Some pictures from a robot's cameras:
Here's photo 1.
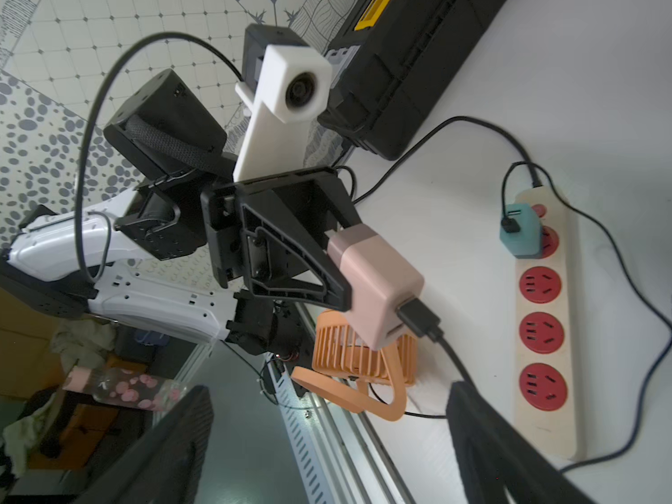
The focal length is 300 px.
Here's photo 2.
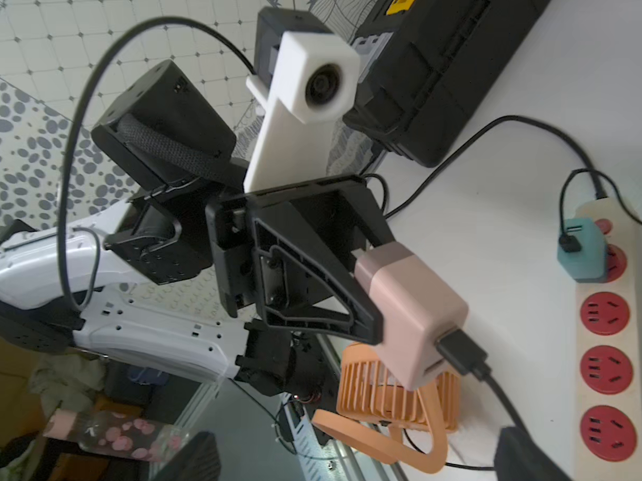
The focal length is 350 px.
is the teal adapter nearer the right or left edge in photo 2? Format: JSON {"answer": "right"}
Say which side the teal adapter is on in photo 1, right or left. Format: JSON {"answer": "right"}
